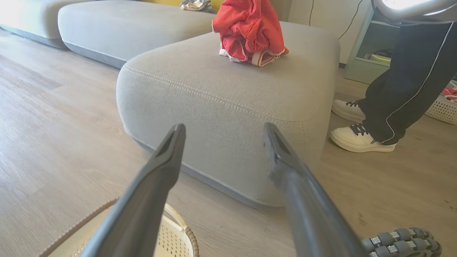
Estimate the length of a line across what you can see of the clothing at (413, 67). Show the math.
Physical size ≈ 17.3 cm
Opposite edges: (393, 54), (443, 88)
Size in pixels = √((443 − 393)² + (88 − 54)²) = 60 px
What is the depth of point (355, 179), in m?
0.701
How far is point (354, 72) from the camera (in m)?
1.445
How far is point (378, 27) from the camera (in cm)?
135.8
